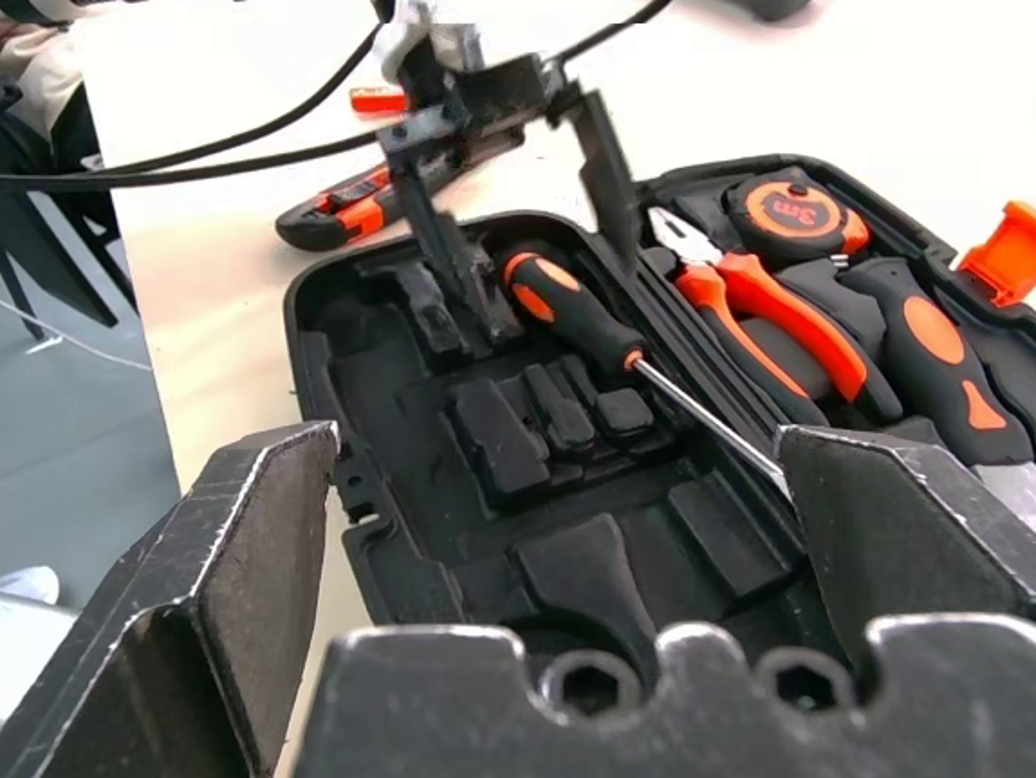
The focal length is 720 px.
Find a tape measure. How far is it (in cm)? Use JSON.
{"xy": [786, 215], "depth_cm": 33.8}
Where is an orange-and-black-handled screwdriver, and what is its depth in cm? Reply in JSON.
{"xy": [935, 369], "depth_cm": 27.3}
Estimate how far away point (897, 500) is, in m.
0.07
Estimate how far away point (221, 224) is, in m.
0.38
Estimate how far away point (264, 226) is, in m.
0.38
